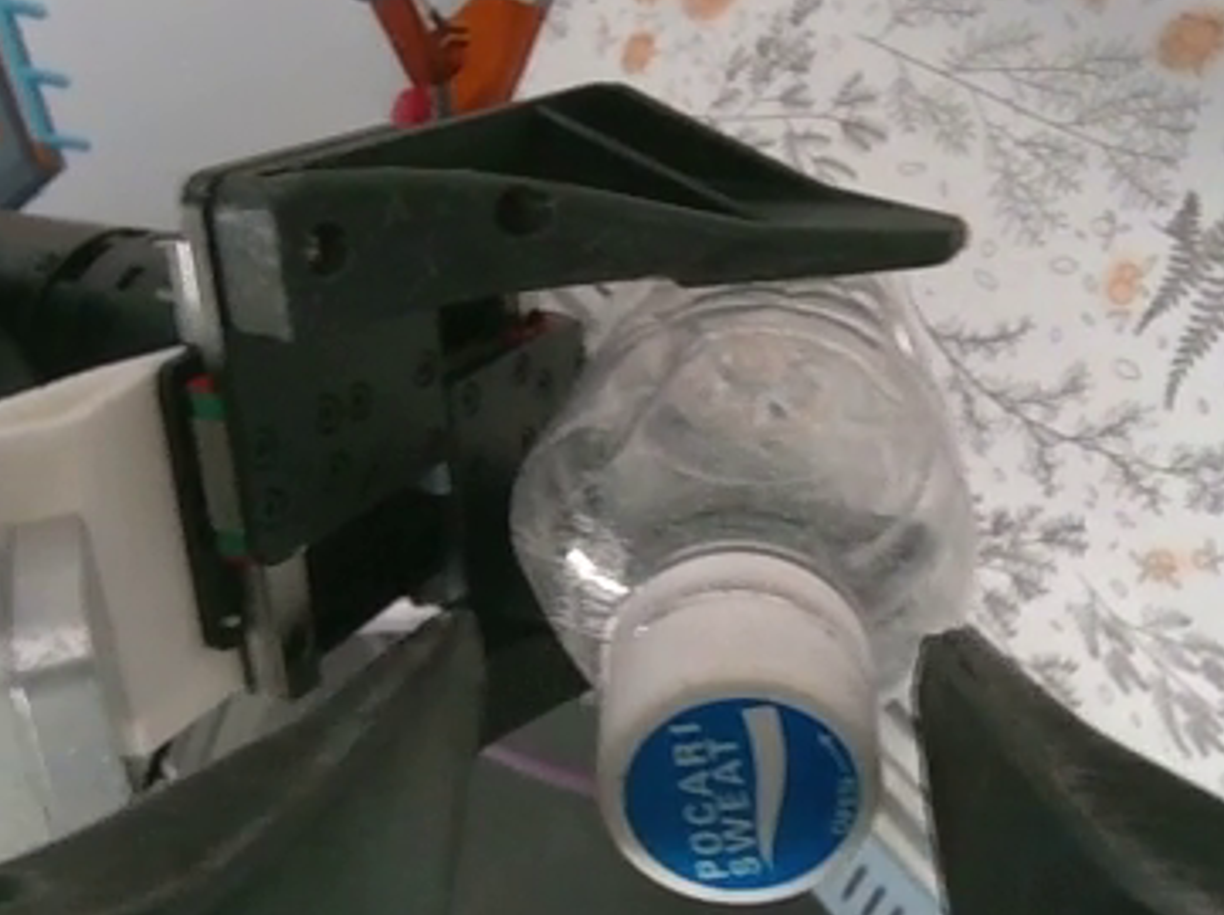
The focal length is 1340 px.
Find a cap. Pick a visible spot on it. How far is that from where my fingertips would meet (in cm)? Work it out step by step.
Where the fingertips would meet: pixel (692, 647), depth ≈ 14.9 cm
Cap: pixel (737, 709), depth ≈ 15.0 cm
Forward = object depth - fingertip depth = 15.0 - 14.9 = 0.1 cm
Right of the fingertips ≈ 0.5 cm
Down from the fingertips ≈ 0.7 cm
Total distance = √(forward² + right² + down²) = √(0.1² + 0.5² + 0.7²) = 0.9 cm
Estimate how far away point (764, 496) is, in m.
0.19
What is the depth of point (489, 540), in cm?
25.7
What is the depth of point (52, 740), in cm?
17.1
